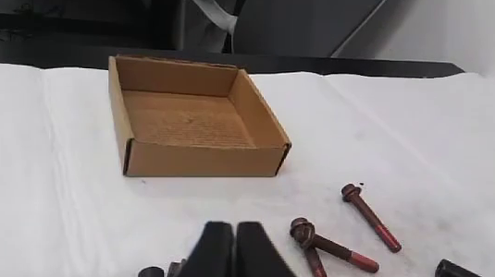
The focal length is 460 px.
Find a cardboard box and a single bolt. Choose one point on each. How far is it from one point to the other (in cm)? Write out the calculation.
Cardboard box: pixel (203, 158), depth ≈ 40.4 cm
Single bolt: pixel (372, 218), depth ≈ 42.0 cm
Difference across the image ≈ 16.4 cm
Depth difference = 42.0 - 40.4 = 1.6 cm
Total distance = √(difference across the image² + depth difference²) = √(16.4² + 1.6²) = 16.5 cm
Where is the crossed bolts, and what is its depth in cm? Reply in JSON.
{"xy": [323, 248], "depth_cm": 36.4}
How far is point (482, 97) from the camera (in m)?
0.787
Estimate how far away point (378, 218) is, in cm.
43.6
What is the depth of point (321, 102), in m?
0.618
